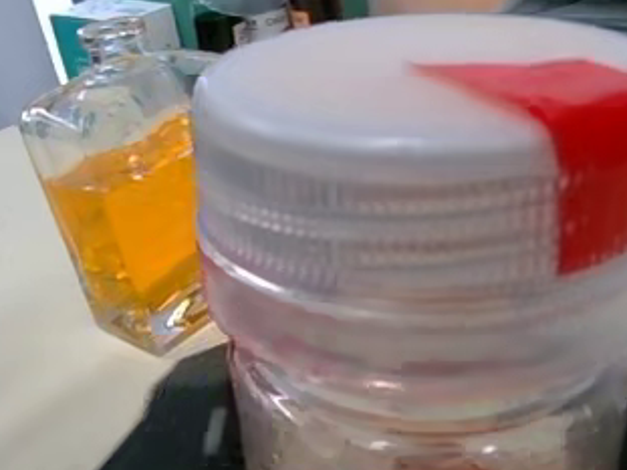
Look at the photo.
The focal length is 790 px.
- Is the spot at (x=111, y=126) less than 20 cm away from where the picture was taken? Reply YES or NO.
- NO
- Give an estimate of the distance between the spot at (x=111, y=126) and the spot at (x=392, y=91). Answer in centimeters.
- 29.1 cm
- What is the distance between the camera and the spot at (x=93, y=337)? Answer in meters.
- 0.391 m
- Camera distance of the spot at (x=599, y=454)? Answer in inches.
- 2.8 in
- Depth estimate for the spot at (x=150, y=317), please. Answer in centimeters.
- 36.2 cm
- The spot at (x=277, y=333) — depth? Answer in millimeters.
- 63 mm
